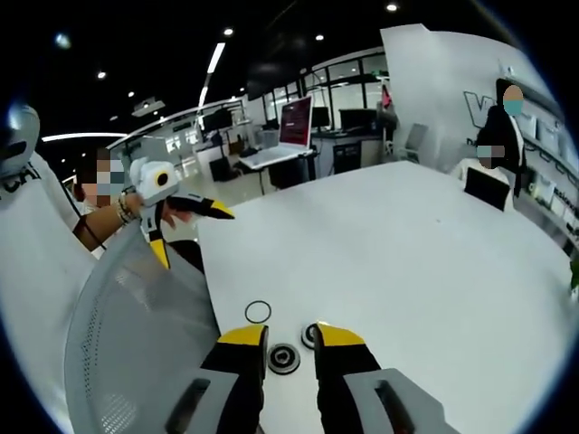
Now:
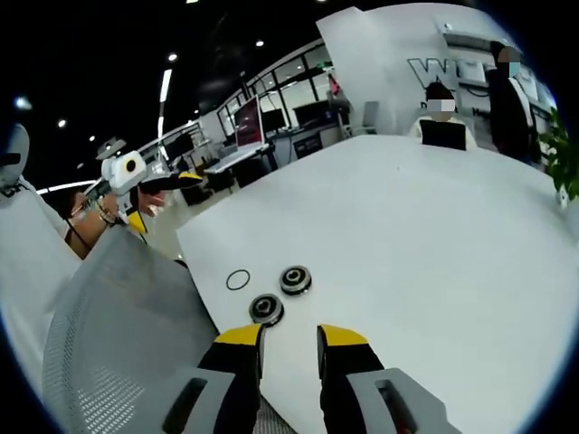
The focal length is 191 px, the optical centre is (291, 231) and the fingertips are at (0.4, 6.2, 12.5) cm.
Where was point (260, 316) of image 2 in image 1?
[277, 366]
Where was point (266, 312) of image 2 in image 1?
[284, 363]
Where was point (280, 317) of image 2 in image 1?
[295, 369]
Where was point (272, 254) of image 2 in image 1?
[294, 283]
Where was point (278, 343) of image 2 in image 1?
[288, 389]
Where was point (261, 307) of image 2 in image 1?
[280, 357]
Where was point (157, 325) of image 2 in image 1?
[167, 332]
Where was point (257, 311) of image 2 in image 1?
[275, 360]
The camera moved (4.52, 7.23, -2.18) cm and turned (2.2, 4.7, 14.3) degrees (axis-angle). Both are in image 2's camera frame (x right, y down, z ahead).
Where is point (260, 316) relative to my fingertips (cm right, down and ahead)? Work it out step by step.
Same point in image 1: (277, 366)
Lens distortion: too large to triangulate
Estimated depth ≈ 20.6 cm
Right of the camera ≈ -3.7 cm
Down from the camera ≈ 10.0 cm
From the fingertips = (right, down, depth) − fingertips = (-3.7, 10.0, 20.6) − (0.4, 6.2, 12.5) = (-4.1, 3.8, 8.1) cm
Would the fingertips close on that exact spot? no
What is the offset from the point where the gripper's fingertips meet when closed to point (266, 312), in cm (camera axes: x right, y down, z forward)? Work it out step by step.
Same point in image 1: (284, 363)
Lens distortion: too large to triangulate
Estimated depth ≈ 20.8 cm
Right of the camera ≈ -2.9 cm
Down from the camera ≈ 9.5 cm
From the fingertips = (right, down, depth) − fingertips = (-2.9, 9.5, 20.8) − (0.4, 6.2, 12.5) = (-3.3, 3.3, 8.3) cm
Would the fingertips close on that exact spot? no
